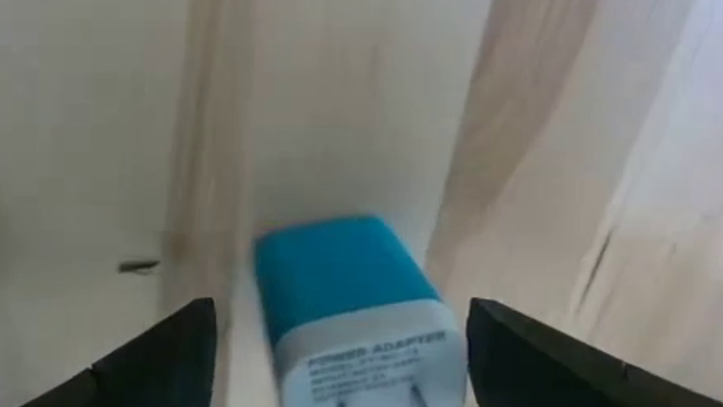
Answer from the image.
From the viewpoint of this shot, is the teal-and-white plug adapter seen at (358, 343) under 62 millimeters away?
No.
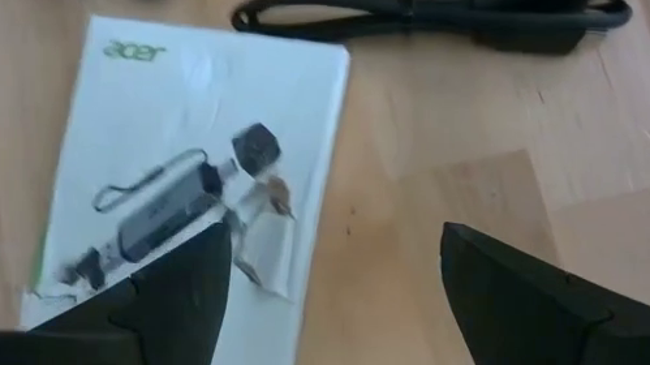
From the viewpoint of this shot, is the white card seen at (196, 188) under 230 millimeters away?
Yes.
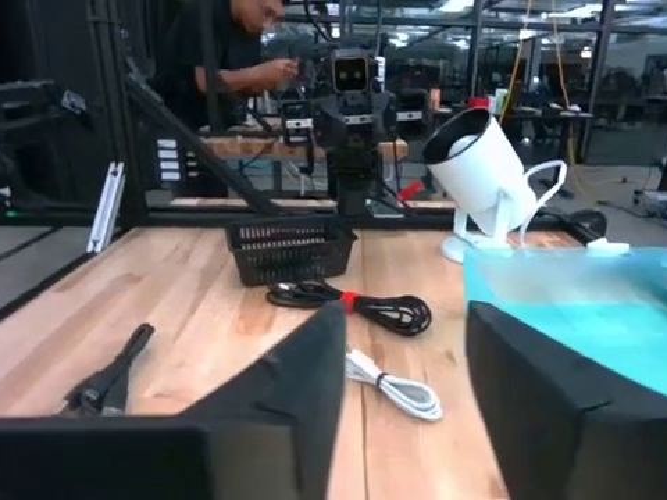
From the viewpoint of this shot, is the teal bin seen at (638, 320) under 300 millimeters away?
No.
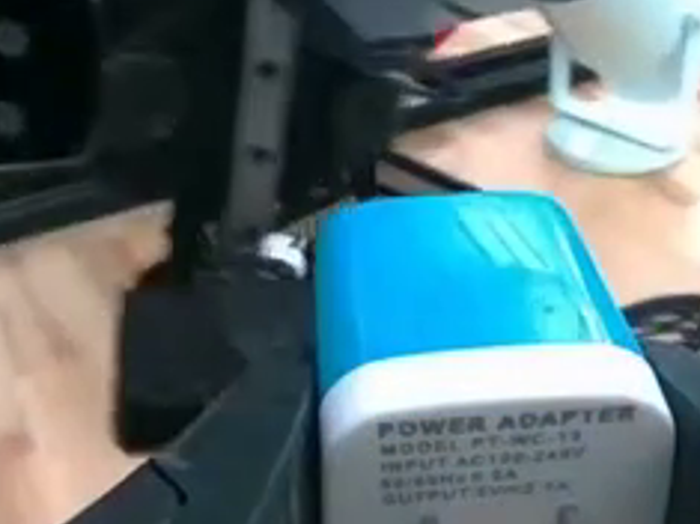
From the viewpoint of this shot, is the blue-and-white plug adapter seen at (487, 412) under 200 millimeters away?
Yes.
